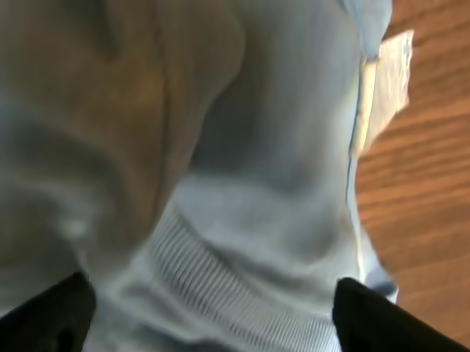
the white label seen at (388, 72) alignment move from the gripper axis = Right by 6.4 cm, then up by 5.6 cm
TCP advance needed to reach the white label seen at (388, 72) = 5.0 cm
